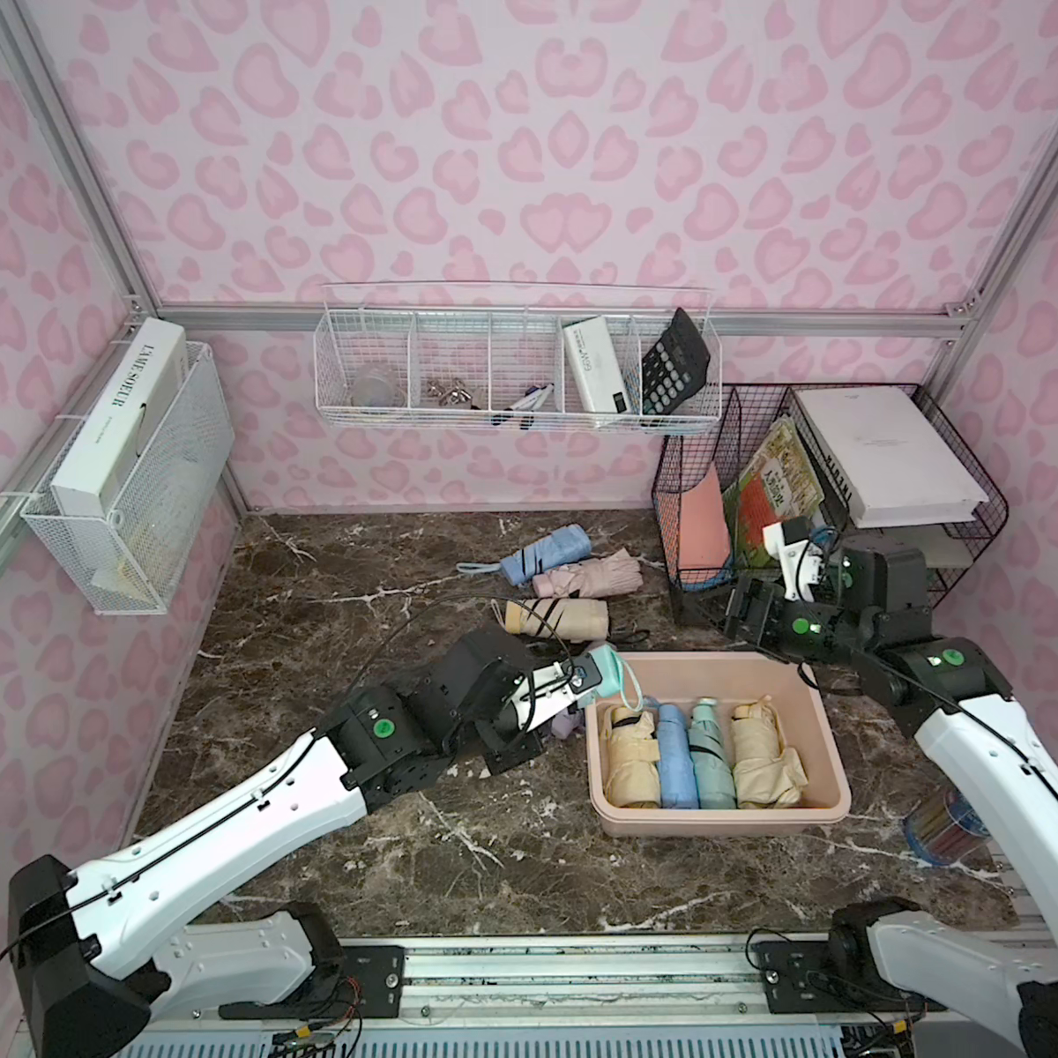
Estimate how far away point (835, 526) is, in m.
0.922
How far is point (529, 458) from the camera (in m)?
1.187
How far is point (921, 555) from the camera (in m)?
0.554
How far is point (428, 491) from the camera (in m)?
1.253
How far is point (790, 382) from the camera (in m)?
1.077
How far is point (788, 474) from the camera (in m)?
1.018
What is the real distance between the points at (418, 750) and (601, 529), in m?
0.776
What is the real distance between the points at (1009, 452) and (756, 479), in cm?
34.3
